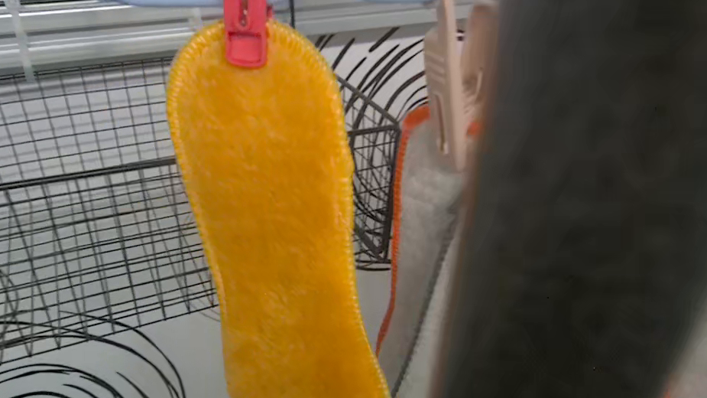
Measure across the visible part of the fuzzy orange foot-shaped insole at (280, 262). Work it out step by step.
True size ≈ 5.6 cm
Endpoints: (212, 276), (353, 249)
Size in pixels = √((353 − 212)² + (276 − 249)²) = 144 px
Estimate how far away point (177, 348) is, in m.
0.533
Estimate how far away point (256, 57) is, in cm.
15.7
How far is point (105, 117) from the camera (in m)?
0.378
